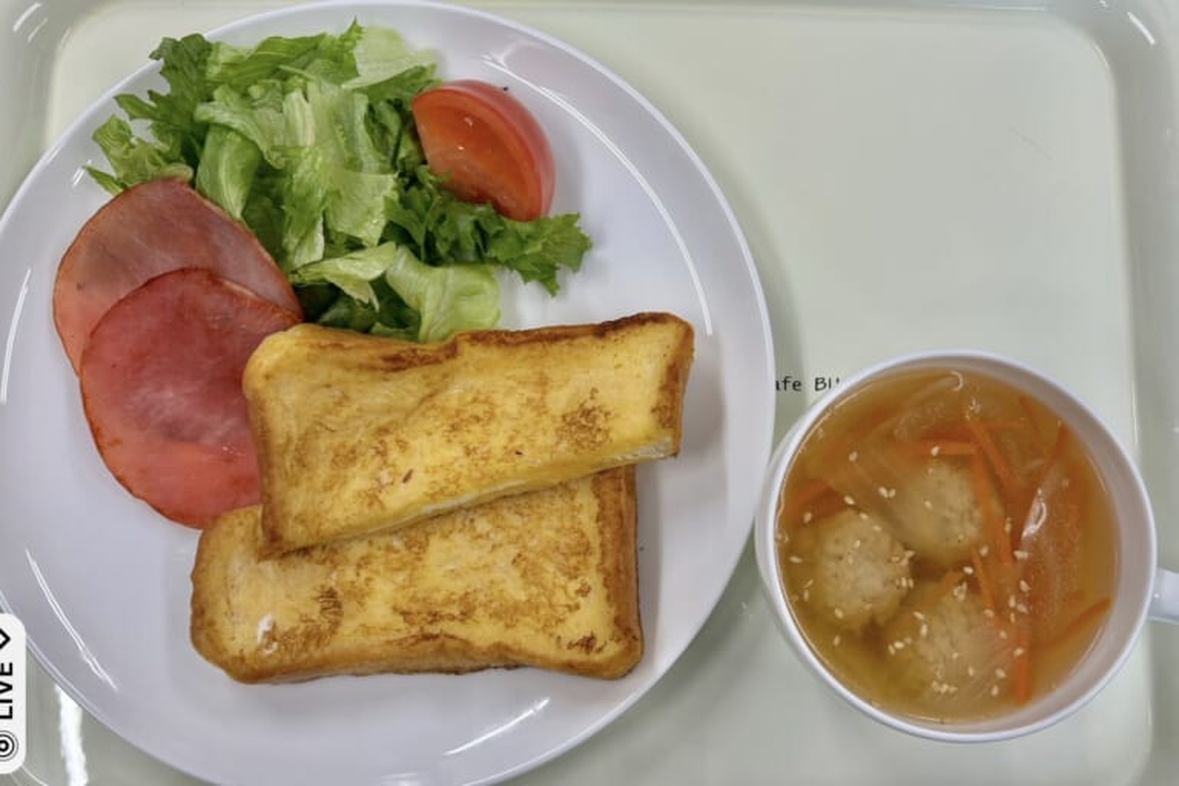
- real length of the shredded lettuce: 13.4 cm
- the pink ham slice located at (x=177, y=392) span: 7.1 cm
- the shredded lettuce depth estimate: 44.0 cm
